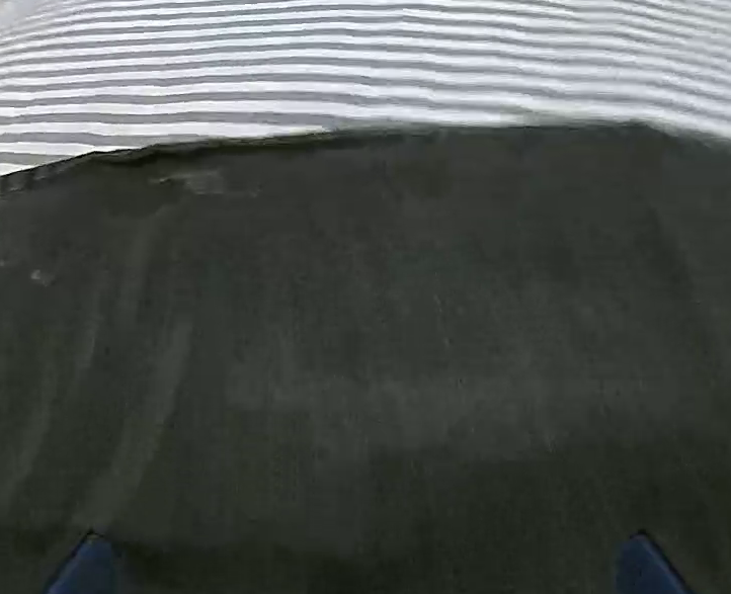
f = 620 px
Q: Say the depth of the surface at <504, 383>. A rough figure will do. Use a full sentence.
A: In this image, the depth of the surface at <504, 383> is roughly 17 centimeters.
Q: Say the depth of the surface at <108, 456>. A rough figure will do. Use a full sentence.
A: In this image, the depth of the surface at <108, 456> is roughly 17 centimeters.
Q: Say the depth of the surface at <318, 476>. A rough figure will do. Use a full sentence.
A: In this image, the depth of the surface at <318, 476> is roughly 16 centimeters.
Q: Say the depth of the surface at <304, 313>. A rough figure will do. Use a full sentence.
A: In this image, the depth of the surface at <304, 313> is roughly 19 centimeters.
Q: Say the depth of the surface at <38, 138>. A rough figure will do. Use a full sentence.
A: In this image, the depth of the surface at <38, 138> is roughly 30 centimeters.
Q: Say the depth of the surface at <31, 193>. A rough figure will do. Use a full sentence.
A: In this image, the depth of the surface at <31, 193> is roughly 26 centimeters.
